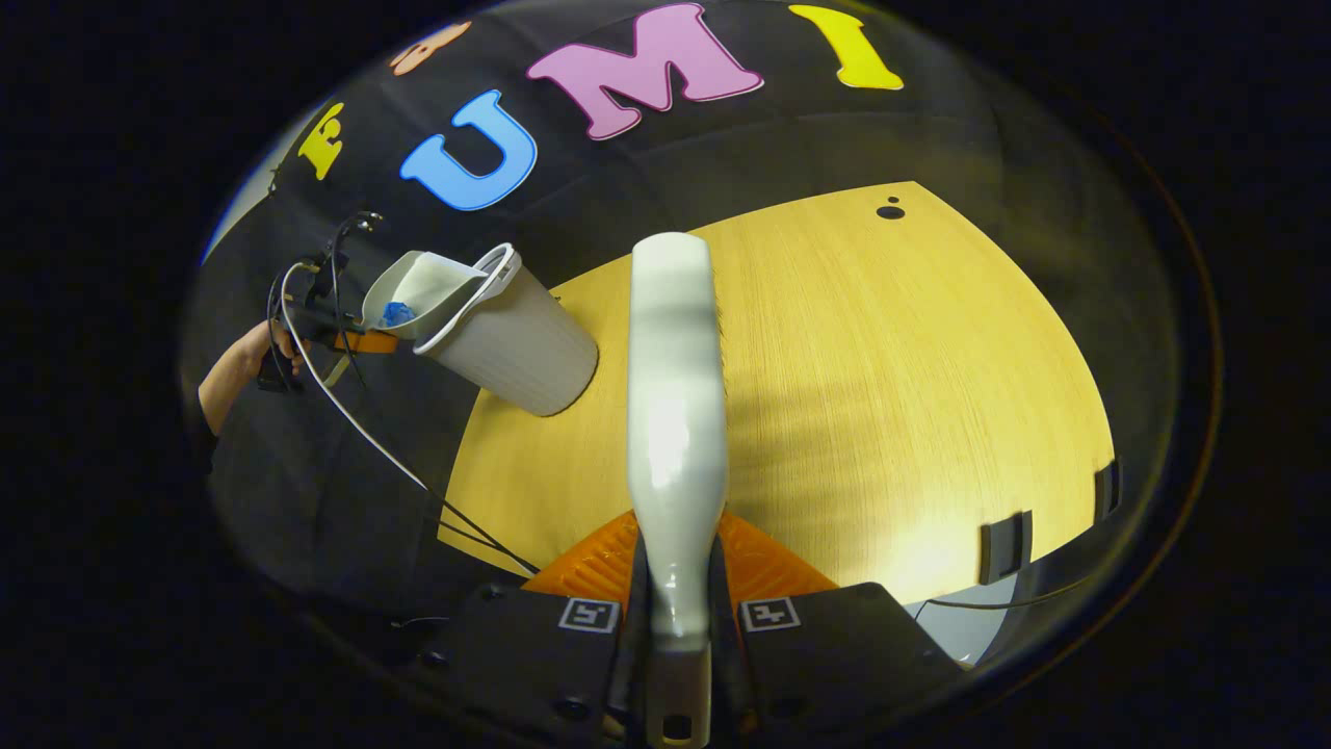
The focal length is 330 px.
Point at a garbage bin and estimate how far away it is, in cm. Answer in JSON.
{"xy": [520, 343], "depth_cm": 42.3}
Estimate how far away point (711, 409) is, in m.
0.107
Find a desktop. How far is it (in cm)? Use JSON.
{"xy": [883, 395], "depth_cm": 29.1}
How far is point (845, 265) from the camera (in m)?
0.406
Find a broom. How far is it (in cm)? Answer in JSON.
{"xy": [674, 416], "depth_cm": 10.4}
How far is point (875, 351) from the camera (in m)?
0.321
